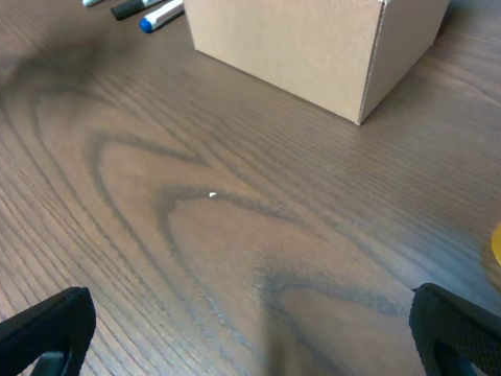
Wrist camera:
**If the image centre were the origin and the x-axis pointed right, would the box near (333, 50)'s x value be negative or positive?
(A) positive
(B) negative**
A

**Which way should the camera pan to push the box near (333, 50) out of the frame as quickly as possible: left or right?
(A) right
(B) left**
B

